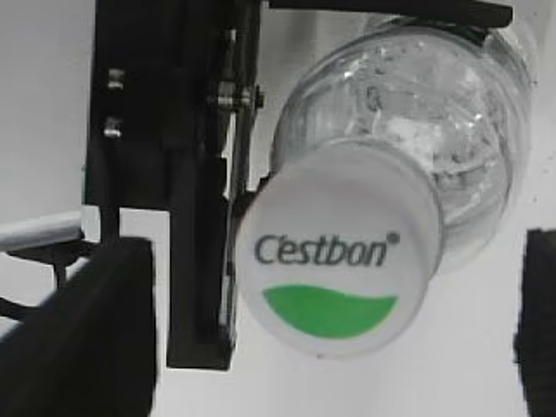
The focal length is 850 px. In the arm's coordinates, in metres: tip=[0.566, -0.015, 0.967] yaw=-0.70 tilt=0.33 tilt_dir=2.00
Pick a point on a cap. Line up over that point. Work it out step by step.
Cap: pixel (329, 265)
Where the gripper would land: (348, 284)
Gap right in the picture ~ -0.002 m
Gap up in the picture ~ 0.002 m
Picture right, in the arm's axes = (cos(yaw), sin(yaw)) = (cos(-0.70), sin(-0.70)) = (0.765, -0.644)
Picture up, in the arm's axes = (-sin(yaw), cos(yaw)) = (0.644, 0.765)
Move = gap right * picture right + gap up * picture up = -0.002 * (0.765, -0.644) + 0.002 * (0.644, 0.765) = (0.000, 0.003) m
Target = tip + move = (0.566, -0.015) + (0.000, 0.003) = (0.566, -0.012) m
Length of the move = sqrt(0.000**2 + 0.003**2) = 0.003 m
Lined up already (within 0.02 m)? 0.003 < 0.02, so yes
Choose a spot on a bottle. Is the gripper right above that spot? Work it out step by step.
Bottle: pixel (432, 125)
Where the gripper would land: (348, 284)
Gap right in the picture ~ 0.002 m
Gap up in the picture ~ 0.007 m
Picture right, in the arm's axes = (cos(yaw), sin(yaw)) = (cos(-0.70), sin(-0.70)) = (0.765, -0.644)
Picture up, in the arm's axes = (-sin(yaw), cos(yaw)) = (0.644, 0.765)
Move = gap right * picture right + gap up * picture up = 0.002 * (0.765, -0.644) + 0.007 * (0.644, 0.765) = (0.006, 0.004) m
Target = tip + move = (0.566, -0.015) + (0.006, 0.004) = (0.572, -0.011) m
Length of the move = sqrt(0.006**2 + 0.004**2) = 0.007 m
Lined up (within 0.02 m)? 0.007 < 0.02, so yes
